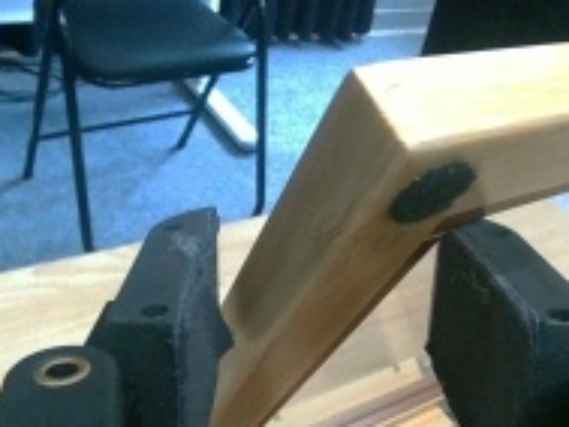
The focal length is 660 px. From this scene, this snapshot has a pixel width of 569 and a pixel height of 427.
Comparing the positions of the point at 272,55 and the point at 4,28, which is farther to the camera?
the point at 272,55

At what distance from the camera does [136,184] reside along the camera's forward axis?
1575 millimetres

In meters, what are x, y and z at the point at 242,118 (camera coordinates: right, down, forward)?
(-0.117, -0.260, 1.822)

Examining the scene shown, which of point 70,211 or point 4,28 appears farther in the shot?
point 4,28

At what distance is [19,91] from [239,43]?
2.918 ft

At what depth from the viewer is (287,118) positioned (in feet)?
6.541

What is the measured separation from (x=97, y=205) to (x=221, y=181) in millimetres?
317

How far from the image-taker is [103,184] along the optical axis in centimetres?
155.5

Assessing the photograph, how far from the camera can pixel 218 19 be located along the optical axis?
54.50 inches

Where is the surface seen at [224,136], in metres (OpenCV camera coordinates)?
(-0.167, -0.210, 1.817)

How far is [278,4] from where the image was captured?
236.1cm

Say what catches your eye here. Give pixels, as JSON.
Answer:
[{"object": "raised lid", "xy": [531, 121]}]

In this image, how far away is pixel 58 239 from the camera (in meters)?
1.394

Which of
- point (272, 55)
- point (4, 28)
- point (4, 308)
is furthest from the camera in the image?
point (272, 55)

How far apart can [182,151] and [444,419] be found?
1483 mm

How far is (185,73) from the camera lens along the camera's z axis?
123.5 centimetres

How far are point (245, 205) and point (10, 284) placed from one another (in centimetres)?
114.1

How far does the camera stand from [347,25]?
2.538 metres
